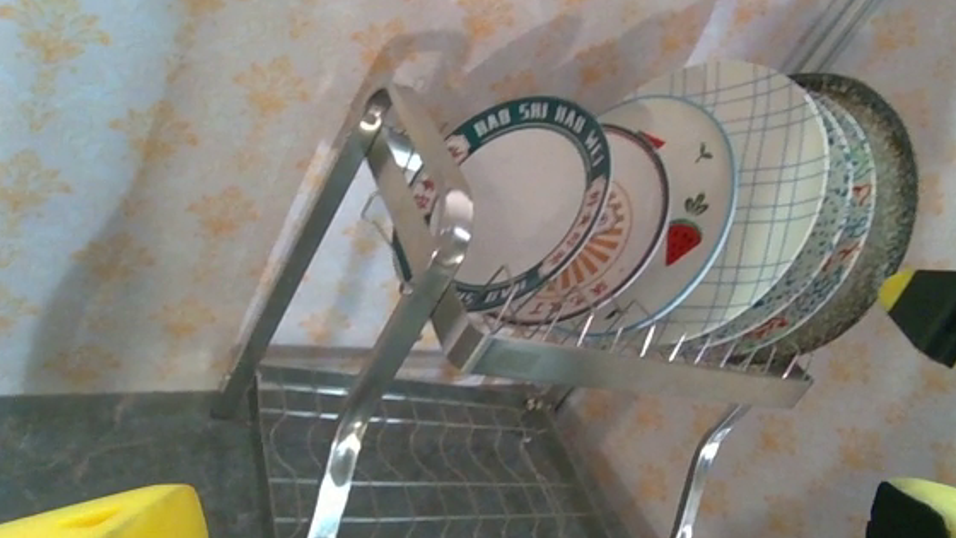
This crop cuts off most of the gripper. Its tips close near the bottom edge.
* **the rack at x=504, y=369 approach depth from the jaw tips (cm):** 25.6
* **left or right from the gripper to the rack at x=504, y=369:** left
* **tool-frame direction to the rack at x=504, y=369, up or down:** down
